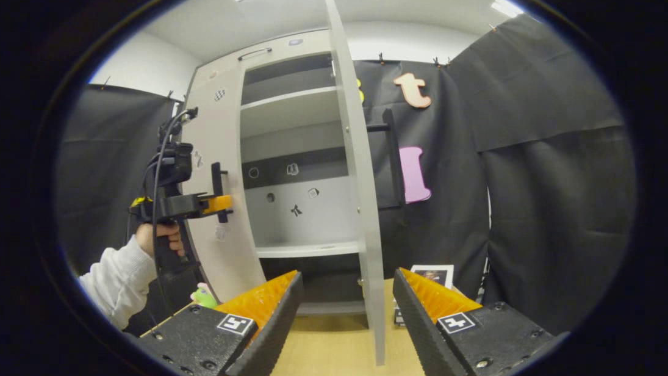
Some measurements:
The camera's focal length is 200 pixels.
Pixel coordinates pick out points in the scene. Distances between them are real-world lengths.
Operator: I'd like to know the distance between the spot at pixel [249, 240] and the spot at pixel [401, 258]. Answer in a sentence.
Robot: The spot at pixel [401, 258] lies at a distance from the spot at pixel [249, 240] of about 17.1 in.
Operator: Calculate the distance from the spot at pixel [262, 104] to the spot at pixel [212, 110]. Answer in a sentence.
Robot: The spot at pixel [262, 104] and the spot at pixel [212, 110] sit about 3.0 in from each other.
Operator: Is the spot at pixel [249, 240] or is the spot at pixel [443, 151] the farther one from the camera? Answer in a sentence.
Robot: Of the spot at pixel [249, 240] and the spot at pixel [443, 151], the one sitting further away is the spot at pixel [443, 151].
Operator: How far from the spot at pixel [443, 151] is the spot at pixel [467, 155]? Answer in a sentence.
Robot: As the crow flies, the spot at pixel [467, 155] to the spot at pixel [443, 151] is 3.4 in.
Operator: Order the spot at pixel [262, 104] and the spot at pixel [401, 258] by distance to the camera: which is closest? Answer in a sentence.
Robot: Between the spot at pixel [401, 258] and the spot at pixel [262, 104], the nearer to the camera turns out to be the spot at pixel [262, 104].
